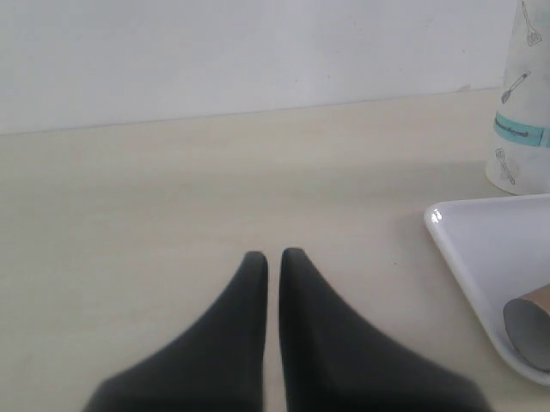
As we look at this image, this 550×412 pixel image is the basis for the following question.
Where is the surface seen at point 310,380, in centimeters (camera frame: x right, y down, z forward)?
(0.6, 2.9, 6.3)

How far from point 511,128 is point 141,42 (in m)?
0.46

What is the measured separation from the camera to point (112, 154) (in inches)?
22.16

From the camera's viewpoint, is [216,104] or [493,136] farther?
[216,104]

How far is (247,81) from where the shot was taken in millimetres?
623

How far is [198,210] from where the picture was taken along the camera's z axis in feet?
1.45

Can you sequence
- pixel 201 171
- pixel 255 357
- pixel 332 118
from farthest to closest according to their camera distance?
pixel 332 118
pixel 201 171
pixel 255 357

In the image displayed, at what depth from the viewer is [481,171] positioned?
0.47 m

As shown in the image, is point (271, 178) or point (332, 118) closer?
point (271, 178)

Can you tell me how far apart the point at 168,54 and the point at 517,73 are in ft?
1.40

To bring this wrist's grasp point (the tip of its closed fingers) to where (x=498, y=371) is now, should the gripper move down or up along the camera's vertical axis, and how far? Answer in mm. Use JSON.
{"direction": "down", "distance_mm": 85}

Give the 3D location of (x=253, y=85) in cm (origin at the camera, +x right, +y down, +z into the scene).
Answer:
(-3.0, -15.1, 62.7)

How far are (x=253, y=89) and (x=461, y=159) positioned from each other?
1.000ft

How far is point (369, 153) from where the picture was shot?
522 millimetres

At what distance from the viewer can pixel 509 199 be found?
1.350 feet

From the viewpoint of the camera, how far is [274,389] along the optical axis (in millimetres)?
273

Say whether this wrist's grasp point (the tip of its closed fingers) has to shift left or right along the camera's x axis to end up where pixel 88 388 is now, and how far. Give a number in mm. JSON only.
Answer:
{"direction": "left", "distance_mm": 122}

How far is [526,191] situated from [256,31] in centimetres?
38.5

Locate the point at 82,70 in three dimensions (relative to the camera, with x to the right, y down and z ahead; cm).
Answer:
(-26.3, -16.1, 58.9)

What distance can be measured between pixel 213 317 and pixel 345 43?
1.924ft

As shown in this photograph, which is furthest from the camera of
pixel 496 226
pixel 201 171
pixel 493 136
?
pixel 201 171

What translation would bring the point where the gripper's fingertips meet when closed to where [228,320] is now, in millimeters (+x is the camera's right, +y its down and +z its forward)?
(-10, -7, -41)

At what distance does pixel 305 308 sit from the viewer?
8.4 cm

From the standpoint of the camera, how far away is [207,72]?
0.61 m

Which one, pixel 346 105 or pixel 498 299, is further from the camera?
pixel 346 105

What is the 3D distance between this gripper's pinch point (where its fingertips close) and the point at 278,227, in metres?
0.29

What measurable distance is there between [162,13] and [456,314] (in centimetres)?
49.1
